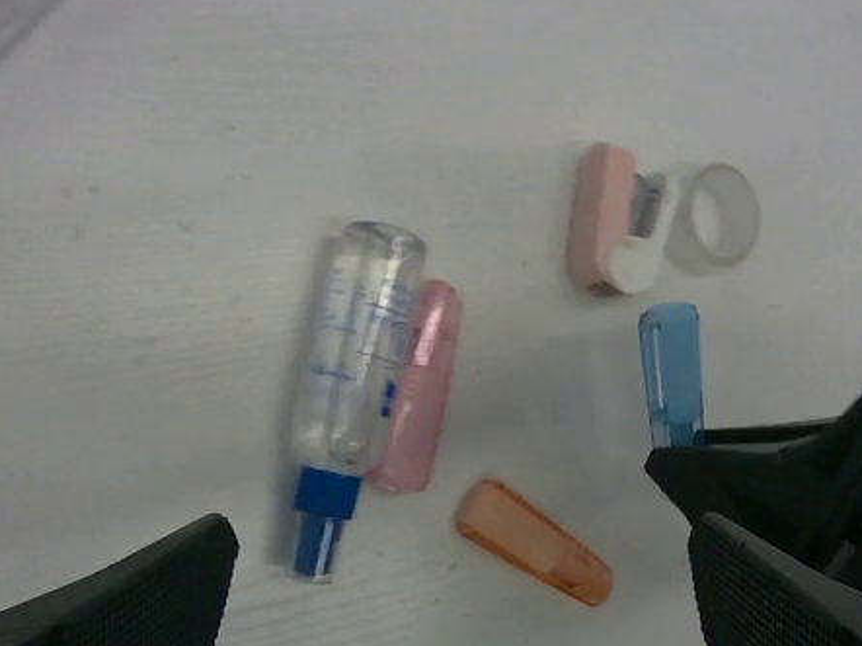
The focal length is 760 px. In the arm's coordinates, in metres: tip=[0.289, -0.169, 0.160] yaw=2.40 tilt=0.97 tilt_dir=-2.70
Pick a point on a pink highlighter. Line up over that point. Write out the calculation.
Pink highlighter: at (406, 469)
Where the gripper would land: (266, 512)
Gap right in the image ~ 0.050 m
Gap up in the image ~ 0.016 m
Image right, in the arm's axes = (cos(yaw), sin(yaw)) = (cos(2.40), sin(2.40)) = (-0.737, 0.675)
Image up, in the arm's axes = (-sin(yaw), cos(yaw)) = (-0.675, -0.737)
Move = gap right * image right + gap up * image up = 0.050 * (-0.737, 0.675) + 0.016 * (-0.675, -0.737) = (-0.048, 0.022) m
Goal = tip + move = (0.289, -0.169) + (-0.048, 0.022) = (0.241, -0.147) m
Distance to move = sqrt((-0.048)**2 + 0.022**2) = 0.053 m
Lined up already (within 0.02 m)? 0.053 >= 0.02, so no
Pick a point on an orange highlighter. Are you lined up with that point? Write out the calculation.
Orange highlighter: at (496, 518)
Where the gripper would land: (266, 512)
Gap right in the image ~ 0.090 m
Gap up in the image ~ -0.004 m
Image right, in the arm's axes = (cos(yaw), sin(yaw)) = (cos(2.40), sin(2.40)) = (-0.737, 0.675)
Image up, in the arm's axes = (-sin(yaw), cos(yaw)) = (-0.675, -0.737)
Move = gap right * image right + gap up * image up = 0.090 * (-0.737, 0.675) + (-0.004) * (-0.675, -0.737) = (-0.064, 0.064) m
Goal = tip + move = (0.289, -0.169) + (-0.064, 0.064) = (0.225, -0.105) m
Distance to move = sqrt((-0.064)**2 + 0.064**2) = 0.091 m
Lined up (within 0.02 m)? 0.091 >= 0.02, so no
